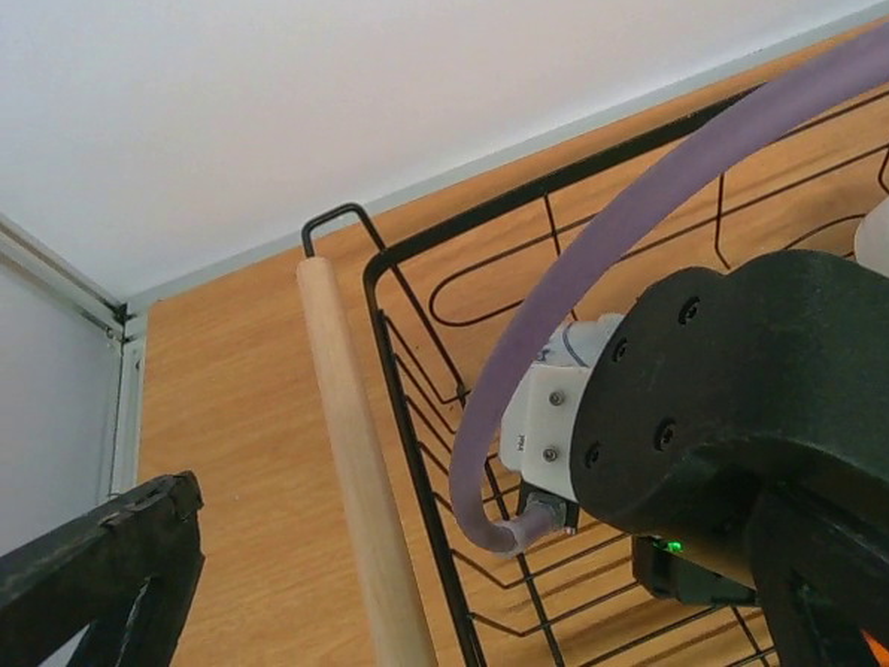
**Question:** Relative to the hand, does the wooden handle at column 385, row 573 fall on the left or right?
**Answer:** left

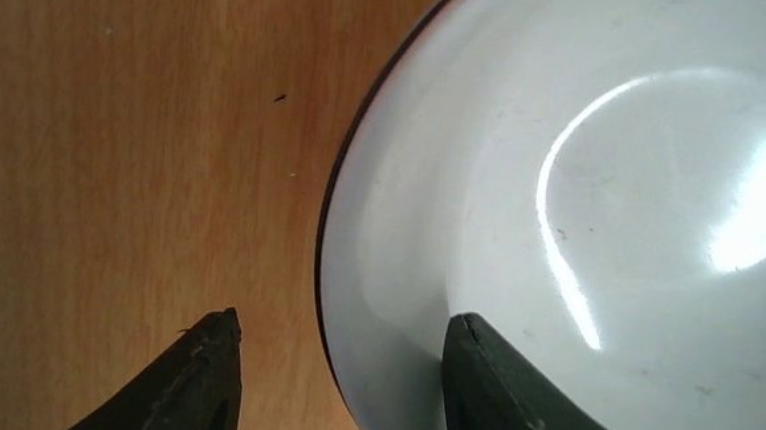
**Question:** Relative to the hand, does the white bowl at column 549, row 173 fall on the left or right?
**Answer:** right

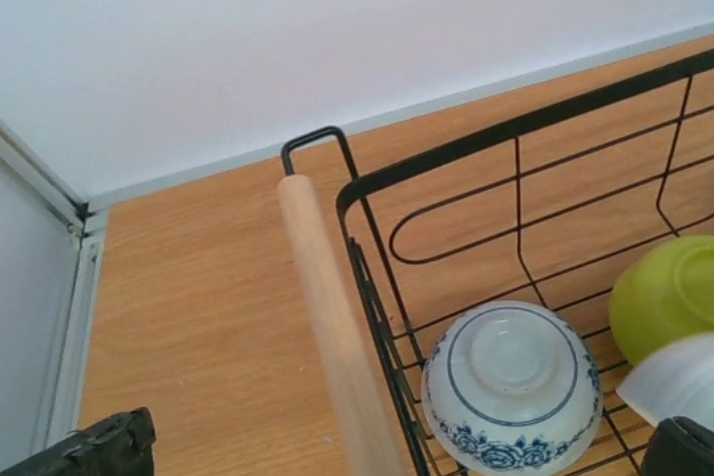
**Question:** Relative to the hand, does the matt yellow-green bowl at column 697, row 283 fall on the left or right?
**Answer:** right

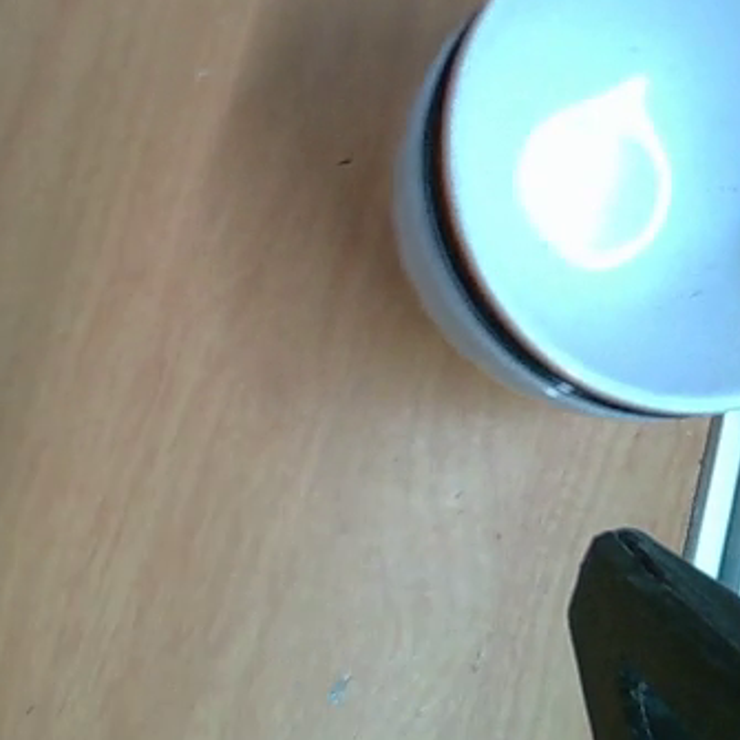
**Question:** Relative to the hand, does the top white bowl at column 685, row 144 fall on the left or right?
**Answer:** right

